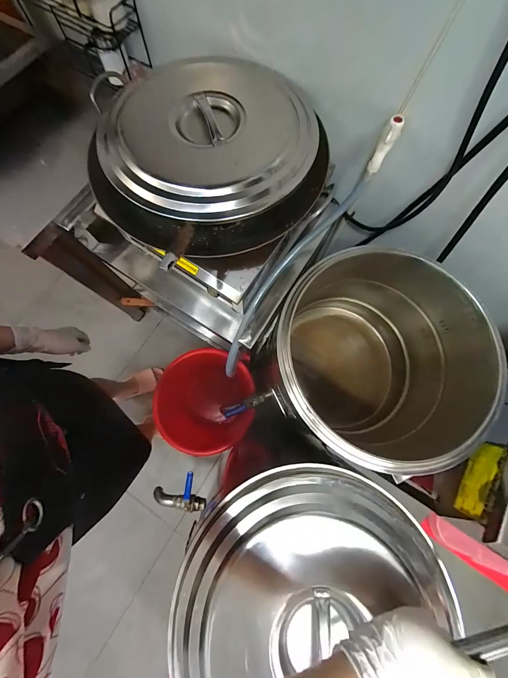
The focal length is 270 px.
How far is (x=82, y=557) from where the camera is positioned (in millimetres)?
1126

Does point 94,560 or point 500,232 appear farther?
point 94,560

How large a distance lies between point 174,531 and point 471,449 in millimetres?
1135

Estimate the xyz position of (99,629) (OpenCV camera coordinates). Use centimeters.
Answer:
(-59.4, 108.3, 116.6)

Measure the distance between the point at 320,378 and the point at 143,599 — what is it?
3.819ft

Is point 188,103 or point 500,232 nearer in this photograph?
point 188,103

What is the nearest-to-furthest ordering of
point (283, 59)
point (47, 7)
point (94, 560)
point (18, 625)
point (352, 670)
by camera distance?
point (18, 625), point (352, 670), point (283, 59), point (47, 7), point (94, 560)

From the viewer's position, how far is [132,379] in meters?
1.251

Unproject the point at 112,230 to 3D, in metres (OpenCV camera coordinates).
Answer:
(-0.495, -0.393, 0.896)

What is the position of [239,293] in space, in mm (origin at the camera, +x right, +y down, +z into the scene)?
(-31, -102, 551)

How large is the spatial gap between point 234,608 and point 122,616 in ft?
3.615

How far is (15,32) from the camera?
63.5cm

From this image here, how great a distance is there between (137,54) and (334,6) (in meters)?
0.629

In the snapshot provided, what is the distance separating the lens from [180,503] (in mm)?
866

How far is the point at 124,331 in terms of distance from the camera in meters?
1.336

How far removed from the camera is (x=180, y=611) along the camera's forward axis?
1.466ft

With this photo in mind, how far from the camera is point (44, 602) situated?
0.228 meters

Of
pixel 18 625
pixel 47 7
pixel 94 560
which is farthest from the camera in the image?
pixel 94 560

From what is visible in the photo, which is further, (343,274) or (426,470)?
(343,274)

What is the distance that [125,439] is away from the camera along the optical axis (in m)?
0.798

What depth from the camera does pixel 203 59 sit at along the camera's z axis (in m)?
0.529

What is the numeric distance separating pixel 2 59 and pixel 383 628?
1436mm

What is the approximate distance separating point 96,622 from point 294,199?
1.659 metres
